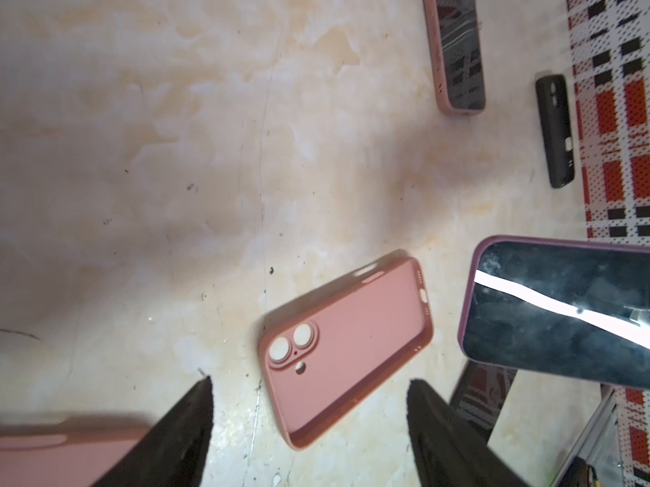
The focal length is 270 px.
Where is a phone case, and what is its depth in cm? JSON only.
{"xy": [368, 320], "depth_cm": 21.2}
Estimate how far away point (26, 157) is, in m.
0.116
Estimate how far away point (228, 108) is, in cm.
16.0
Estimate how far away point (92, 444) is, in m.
0.124
